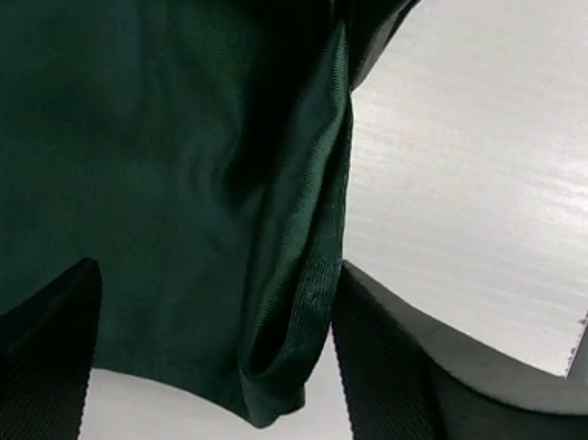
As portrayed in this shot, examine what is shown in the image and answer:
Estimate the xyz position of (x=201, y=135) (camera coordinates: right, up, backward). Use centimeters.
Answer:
(-2.7, 2.5, -17.6)

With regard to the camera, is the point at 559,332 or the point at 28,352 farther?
the point at 559,332

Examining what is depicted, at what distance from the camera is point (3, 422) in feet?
0.253

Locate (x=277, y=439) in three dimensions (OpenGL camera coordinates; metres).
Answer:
(-0.006, -0.073, -0.204)

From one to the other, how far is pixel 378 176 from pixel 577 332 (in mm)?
94

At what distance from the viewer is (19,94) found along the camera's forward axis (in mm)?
162

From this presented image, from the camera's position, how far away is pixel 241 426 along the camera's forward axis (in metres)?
0.200

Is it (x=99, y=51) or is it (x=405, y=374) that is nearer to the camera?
(x=405, y=374)

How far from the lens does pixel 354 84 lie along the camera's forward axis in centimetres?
17.1

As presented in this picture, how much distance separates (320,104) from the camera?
5.84 inches

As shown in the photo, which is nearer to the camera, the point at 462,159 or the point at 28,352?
the point at 28,352

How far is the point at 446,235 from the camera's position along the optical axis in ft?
0.670

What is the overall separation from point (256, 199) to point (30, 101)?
0.072m

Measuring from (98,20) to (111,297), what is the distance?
81 mm

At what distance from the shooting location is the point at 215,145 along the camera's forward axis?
0.584 ft

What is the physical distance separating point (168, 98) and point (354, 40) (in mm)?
56

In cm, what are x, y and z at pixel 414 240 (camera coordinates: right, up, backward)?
(3.8, -0.6, -20.2)

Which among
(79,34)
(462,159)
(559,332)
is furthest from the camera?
(559,332)

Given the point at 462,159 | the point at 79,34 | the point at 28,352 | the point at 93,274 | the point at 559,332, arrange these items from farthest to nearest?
the point at 559,332, the point at 462,159, the point at 79,34, the point at 93,274, the point at 28,352

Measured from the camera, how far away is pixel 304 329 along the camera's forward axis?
136 millimetres

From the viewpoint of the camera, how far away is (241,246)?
18.6 centimetres

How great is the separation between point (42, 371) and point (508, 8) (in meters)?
0.172

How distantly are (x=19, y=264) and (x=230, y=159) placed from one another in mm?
70
